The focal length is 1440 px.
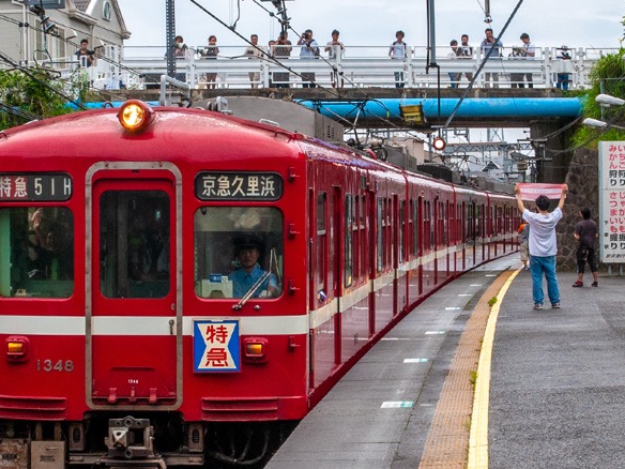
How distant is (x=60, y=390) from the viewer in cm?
968

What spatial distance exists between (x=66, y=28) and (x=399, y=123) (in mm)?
14785

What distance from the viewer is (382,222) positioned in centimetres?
1648

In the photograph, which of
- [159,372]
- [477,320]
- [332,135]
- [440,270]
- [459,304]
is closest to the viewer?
[159,372]

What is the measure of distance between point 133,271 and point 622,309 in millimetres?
12247

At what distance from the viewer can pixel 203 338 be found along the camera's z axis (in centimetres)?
966

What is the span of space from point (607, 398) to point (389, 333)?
6.02 metres

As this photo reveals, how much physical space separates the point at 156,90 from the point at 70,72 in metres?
2.49

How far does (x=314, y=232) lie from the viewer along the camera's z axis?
413 inches

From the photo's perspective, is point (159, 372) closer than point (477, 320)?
Yes

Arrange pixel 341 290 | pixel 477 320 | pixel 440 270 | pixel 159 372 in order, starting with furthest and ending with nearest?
pixel 440 270
pixel 477 320
pixel 341 290
pixel 159 372

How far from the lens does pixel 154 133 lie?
9.83m

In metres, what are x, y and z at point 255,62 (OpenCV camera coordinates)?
(-1.57, -4.72, 39.35)

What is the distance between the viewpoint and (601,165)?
95.6 feet

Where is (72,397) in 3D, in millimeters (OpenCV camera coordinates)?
(-1621, 1103, 9663)

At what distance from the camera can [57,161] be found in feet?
31.9

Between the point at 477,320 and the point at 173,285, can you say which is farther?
the point at 477,320

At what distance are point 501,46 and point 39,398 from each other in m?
33.9

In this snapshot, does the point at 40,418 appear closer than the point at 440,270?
Yes

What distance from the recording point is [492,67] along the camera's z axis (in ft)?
133

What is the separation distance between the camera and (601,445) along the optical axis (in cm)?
927

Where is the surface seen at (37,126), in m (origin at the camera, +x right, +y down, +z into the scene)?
(-1.96, -0.77, 10.14)

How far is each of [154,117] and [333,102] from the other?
83.6 feet
